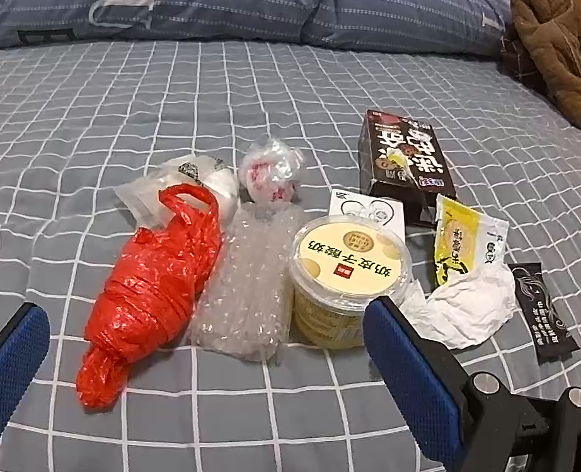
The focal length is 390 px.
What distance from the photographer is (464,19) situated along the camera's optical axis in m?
0.829

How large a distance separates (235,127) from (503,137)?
46.1 cm

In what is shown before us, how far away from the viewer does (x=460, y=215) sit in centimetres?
35.4

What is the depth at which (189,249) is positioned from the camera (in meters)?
0.276

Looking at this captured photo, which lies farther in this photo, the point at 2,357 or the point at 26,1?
the point at 26,1

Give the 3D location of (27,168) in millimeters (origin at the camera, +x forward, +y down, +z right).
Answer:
(365, -74, -298)

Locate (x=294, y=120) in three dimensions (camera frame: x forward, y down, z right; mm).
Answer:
(529, -160, 9)

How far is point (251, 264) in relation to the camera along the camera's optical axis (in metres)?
0.295

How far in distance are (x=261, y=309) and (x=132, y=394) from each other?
10.5cm

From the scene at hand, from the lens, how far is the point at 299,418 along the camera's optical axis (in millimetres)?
236

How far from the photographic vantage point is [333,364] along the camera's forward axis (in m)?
0.270

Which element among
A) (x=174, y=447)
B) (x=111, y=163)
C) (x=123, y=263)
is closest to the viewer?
(x=174, y=447)

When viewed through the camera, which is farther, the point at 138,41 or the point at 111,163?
the point at 138,41

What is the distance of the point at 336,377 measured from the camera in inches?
10.28

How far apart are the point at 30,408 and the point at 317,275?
0.691 feet

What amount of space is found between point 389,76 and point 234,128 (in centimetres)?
41.9

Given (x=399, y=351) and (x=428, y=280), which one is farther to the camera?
(x=428, y=280)

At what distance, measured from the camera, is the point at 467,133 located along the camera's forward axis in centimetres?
57.8

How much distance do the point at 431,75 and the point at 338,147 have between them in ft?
1.510

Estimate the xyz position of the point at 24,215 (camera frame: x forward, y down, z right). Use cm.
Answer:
(32.1, -1.7, -26.3)

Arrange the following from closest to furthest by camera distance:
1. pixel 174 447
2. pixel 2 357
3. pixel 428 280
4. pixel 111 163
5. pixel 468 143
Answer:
pixel 2 357 → pixel 174 447 → pixel 428 280 → pixel 111 163 → pixel 468 143

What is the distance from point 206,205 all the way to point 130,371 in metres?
0.157

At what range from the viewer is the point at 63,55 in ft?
2.157
